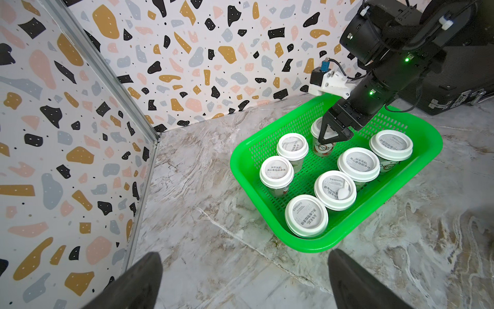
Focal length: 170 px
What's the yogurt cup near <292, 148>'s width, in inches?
2.5 inches
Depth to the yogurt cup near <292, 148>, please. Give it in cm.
39.9 centimetres
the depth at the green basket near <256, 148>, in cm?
42.6 centimetres
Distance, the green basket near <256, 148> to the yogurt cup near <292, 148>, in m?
0.086 metres
